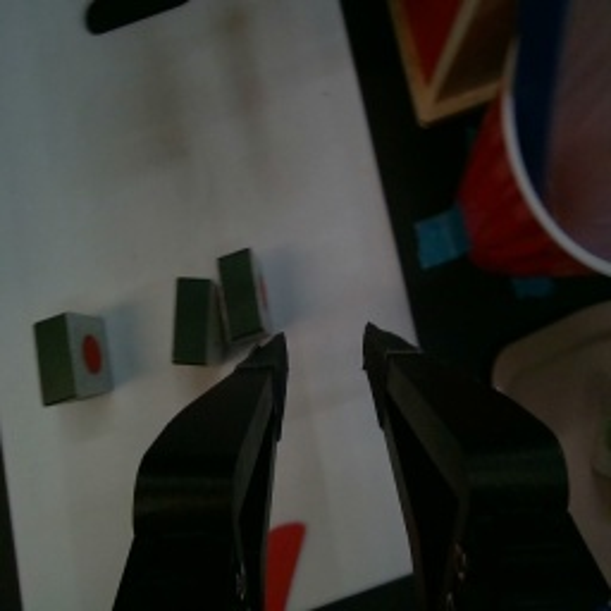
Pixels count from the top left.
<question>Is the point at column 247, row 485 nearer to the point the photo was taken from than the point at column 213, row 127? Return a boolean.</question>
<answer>True</answer>
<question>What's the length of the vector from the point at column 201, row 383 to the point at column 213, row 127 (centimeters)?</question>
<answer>12.9</answer>
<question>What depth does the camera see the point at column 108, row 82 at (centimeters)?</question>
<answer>25.7</answer>
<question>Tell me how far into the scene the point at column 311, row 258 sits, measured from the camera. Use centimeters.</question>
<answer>24.4</answer>
